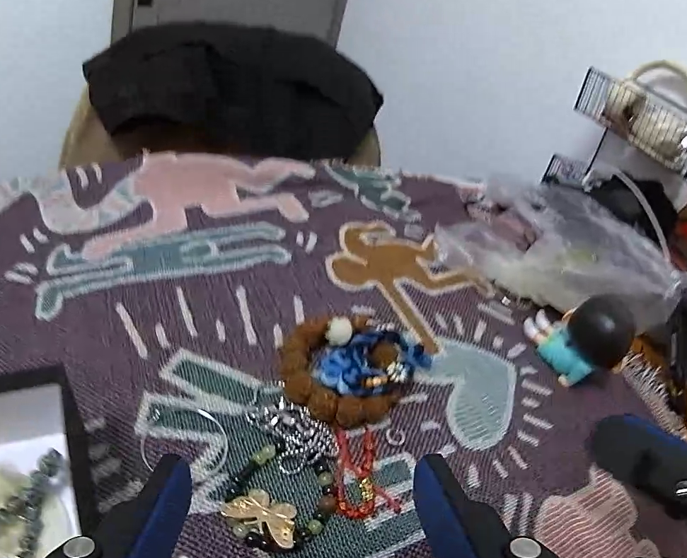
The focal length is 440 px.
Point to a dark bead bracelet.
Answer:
[20, 514]

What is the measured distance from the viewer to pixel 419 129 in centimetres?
131.2

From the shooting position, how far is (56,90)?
1.240 metres

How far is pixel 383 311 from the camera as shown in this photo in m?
0.368

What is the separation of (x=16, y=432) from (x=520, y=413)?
0.348m

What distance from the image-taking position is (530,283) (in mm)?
379

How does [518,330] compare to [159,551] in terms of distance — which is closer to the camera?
[159,551]

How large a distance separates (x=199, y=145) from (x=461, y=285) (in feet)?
1.469

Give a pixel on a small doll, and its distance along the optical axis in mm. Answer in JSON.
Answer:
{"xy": [579, 336], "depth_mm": 331}

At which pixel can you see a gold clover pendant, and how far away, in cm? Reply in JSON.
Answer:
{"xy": [264, 514], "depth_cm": 19.7}

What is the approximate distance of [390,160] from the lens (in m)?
1.462

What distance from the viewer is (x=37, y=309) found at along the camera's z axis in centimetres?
27.2

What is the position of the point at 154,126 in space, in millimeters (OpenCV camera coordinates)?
(-271, -237, 577)

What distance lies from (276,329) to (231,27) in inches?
23.68

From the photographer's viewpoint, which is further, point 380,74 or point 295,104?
point 380,74

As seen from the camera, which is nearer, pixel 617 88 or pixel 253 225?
pixel 253 225

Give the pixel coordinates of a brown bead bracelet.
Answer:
[339,401]

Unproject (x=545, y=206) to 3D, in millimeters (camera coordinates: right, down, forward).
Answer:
(248, -96, 492)

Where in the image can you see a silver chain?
[289,429]

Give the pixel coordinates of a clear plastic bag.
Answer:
(558, 252)

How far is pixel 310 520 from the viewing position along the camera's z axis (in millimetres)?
203

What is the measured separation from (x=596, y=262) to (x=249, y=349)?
362 mm

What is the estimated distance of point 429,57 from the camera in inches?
48.05
